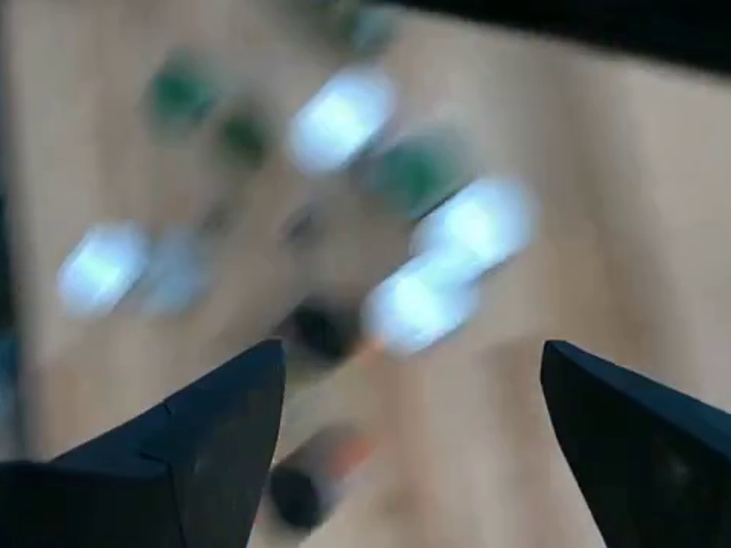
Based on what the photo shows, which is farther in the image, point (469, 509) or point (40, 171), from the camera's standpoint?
point (40, 171)

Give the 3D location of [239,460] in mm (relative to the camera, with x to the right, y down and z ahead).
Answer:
(-20, 30, 79)

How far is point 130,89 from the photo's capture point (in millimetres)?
445

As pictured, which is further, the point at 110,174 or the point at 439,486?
the point at 110,174

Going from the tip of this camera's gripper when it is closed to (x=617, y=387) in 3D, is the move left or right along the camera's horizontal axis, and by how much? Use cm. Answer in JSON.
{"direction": "right", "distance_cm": 3.1}

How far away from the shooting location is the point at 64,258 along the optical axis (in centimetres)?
45.3

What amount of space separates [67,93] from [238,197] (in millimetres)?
211

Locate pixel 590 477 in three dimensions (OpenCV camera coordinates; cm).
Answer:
(4.0, 3.6, 8.6)

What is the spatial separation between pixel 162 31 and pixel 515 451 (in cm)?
45.9

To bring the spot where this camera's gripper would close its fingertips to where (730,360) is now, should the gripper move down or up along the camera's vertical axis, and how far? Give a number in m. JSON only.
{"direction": "down", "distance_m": 0.031}

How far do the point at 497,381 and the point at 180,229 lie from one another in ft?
0.941

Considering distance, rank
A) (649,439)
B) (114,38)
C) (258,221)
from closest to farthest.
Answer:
(649,439) < (258,221) < (114,38)

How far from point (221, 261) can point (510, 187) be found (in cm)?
23.8

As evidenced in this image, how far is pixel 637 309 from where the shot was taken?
0.337 m

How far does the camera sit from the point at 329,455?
1.261ft

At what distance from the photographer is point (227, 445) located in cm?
7.5

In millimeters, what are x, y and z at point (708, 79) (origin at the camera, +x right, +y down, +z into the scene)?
(207, -117, 297)

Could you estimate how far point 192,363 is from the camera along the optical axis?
41.6cm

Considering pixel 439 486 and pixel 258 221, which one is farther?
pixel 258 221

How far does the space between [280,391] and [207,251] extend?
0.334 m

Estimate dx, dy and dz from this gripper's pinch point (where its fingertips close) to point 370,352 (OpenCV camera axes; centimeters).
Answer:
(-0.6, 4.1, 27.1)

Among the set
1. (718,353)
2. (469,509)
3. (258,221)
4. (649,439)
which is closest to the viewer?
(649,439)

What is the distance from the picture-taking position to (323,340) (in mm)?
372

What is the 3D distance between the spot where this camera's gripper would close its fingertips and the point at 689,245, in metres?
0.265

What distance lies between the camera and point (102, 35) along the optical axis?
456mm

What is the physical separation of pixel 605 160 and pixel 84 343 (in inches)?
17.97

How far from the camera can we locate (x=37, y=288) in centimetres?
45.9
